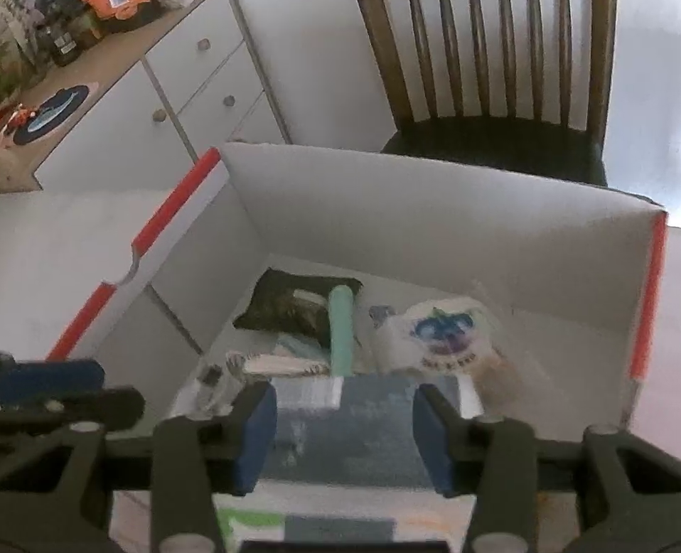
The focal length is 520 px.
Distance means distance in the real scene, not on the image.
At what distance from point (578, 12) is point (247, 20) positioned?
2.192 ft

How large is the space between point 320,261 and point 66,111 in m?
0.54

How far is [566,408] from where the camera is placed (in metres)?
0.28

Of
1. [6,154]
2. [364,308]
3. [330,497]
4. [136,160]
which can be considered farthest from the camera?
[136,160]

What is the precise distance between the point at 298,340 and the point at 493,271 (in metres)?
0.13

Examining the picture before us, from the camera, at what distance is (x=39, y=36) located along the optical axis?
81.1 cm

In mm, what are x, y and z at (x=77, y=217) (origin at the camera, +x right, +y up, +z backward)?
(-292, 64, -536)

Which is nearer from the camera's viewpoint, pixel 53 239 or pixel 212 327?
pixel 212 327

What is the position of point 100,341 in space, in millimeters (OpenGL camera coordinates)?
(-139, -38, -284)

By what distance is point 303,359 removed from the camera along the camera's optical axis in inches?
12.60

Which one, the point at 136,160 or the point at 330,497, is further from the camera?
the point at 136,160

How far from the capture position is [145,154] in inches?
32.18

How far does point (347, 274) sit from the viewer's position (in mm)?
380

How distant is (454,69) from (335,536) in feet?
3.04

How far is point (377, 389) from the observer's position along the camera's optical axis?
0.706 ft

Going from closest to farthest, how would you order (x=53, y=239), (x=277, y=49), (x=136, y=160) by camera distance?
(x=53, y=239)
(x=136, y=160)
(x=277, y=49)

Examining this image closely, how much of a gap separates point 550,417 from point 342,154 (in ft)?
0.63

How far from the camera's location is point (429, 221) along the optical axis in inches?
11.94

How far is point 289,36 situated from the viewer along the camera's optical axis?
1030 mm

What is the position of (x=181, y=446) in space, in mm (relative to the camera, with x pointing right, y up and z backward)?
(-26, -28, -82)

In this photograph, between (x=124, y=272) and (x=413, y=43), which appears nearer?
(x=124, y=272)

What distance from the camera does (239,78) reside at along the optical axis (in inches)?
40.76

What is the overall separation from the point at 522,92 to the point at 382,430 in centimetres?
89.3
